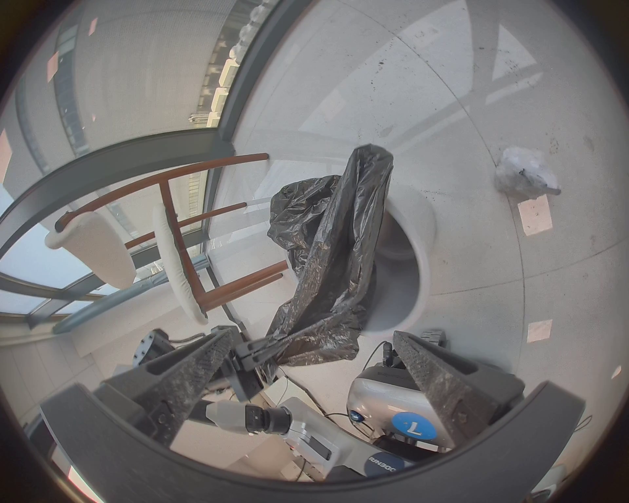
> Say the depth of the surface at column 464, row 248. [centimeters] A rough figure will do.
Roughly 28 centimeters
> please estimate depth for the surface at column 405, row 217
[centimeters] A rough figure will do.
Roughly 14 centimeters
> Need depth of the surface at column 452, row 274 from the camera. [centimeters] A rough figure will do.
Roughly 32 centimeters
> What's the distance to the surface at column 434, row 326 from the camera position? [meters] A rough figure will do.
Roughly 0.38 meters
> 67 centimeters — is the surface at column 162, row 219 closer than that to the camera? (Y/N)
Y
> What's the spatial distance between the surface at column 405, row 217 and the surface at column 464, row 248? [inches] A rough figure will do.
Roughly 11 inches
